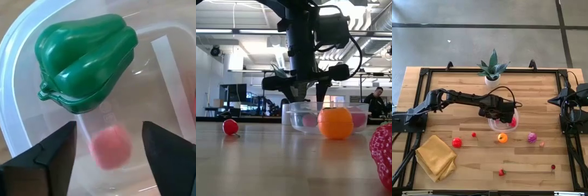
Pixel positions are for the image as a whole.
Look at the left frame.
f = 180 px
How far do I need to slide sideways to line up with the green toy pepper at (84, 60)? 1.6 cm left
